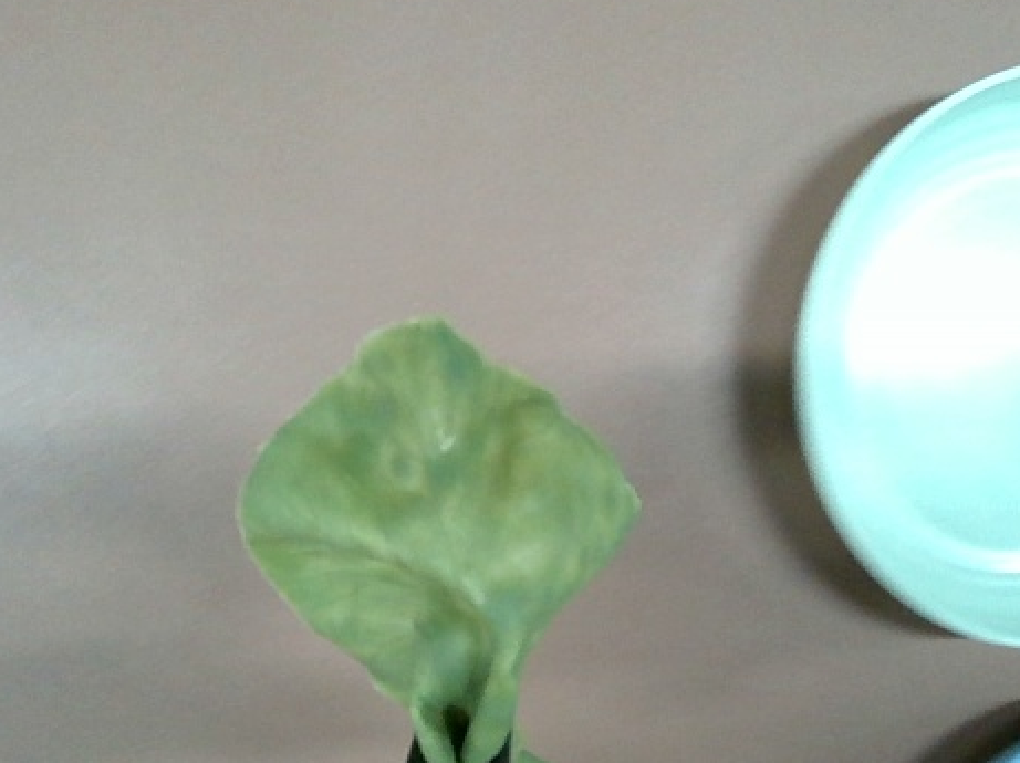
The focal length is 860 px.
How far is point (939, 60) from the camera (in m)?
0.298
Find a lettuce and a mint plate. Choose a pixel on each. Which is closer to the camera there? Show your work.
Lettuce: pixel (439, 525), depth ≈ 14.9 cm
Mint plate: pixel (1016, 352), depth ≈ 30.7 cm
Depths: 14.9 < 30.7
Answer: lettuce
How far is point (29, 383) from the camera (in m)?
0.266
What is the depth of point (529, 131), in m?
0.280
